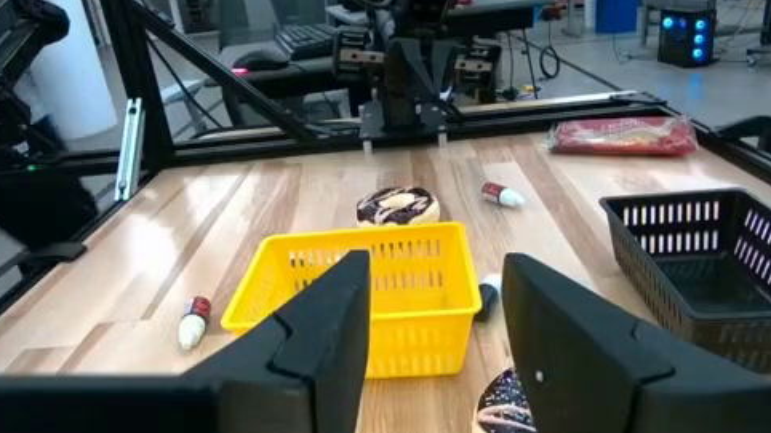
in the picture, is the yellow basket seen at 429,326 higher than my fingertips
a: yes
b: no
b
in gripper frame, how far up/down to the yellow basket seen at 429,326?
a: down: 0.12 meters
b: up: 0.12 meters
a
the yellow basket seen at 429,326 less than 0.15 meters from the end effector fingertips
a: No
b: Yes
a
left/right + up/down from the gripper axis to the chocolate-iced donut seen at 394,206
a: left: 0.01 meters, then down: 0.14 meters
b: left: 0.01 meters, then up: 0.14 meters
a
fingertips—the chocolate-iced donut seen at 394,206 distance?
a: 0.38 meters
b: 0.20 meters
a
